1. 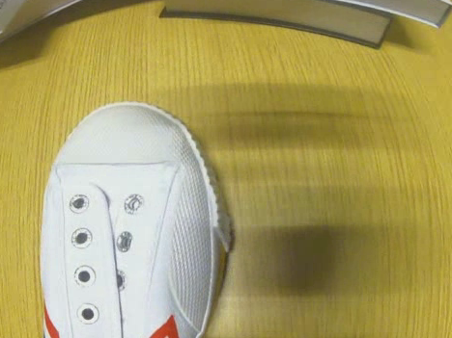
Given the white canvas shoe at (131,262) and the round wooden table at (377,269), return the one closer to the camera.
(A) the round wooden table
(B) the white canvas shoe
B
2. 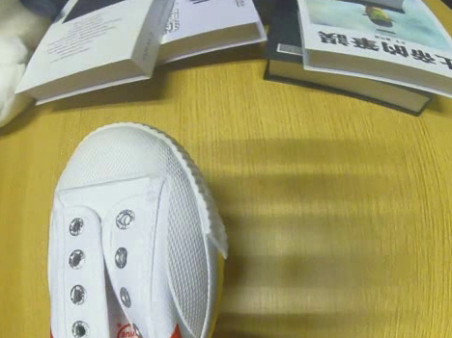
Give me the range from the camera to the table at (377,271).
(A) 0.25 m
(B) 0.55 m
A
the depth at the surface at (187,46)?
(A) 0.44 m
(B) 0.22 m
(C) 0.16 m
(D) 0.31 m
D
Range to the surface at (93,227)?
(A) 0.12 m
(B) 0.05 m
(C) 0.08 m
A
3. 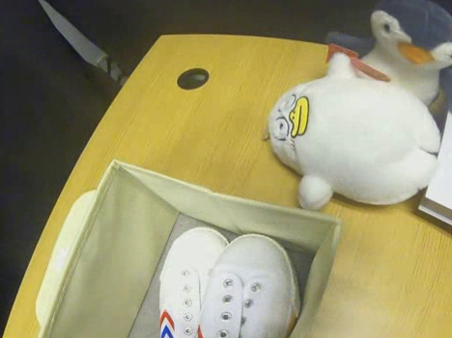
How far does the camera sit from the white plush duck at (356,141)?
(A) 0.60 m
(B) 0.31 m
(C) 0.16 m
B
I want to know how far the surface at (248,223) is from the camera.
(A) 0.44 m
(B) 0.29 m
B
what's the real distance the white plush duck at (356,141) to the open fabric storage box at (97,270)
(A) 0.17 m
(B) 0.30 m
B
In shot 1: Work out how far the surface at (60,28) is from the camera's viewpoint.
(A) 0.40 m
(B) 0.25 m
B
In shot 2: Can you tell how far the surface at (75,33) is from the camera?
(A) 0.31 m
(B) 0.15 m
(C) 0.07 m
A
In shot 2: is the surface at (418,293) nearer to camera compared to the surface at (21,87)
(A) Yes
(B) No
A
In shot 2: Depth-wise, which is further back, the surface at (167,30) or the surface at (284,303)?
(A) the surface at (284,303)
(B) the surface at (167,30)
B
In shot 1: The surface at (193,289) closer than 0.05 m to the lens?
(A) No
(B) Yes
A
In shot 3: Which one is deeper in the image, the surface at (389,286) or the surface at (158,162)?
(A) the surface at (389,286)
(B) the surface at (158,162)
B
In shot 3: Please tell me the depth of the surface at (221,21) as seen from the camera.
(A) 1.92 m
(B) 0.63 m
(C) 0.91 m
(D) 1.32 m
B
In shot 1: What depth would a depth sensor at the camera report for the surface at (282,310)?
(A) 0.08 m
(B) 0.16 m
B
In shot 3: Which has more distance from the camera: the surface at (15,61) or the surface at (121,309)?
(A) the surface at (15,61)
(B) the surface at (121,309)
A
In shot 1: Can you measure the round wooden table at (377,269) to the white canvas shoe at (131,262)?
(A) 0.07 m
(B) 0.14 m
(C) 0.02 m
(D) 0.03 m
B
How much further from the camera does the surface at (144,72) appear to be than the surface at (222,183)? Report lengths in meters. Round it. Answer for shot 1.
0.03 m.
